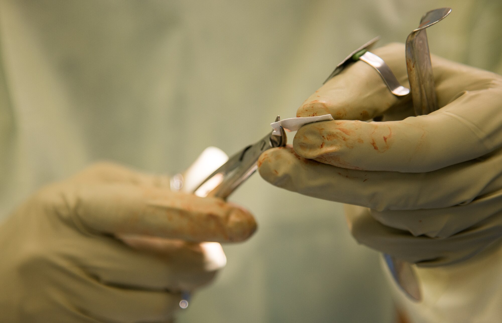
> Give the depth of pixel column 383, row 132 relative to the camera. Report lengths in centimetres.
About 17.1 cm
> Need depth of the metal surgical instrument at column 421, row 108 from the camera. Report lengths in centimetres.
About 19.6 cm
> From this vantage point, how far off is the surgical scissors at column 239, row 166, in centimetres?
About 23.0 cm
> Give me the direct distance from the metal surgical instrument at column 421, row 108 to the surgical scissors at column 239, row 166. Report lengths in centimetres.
About 8.7 cm
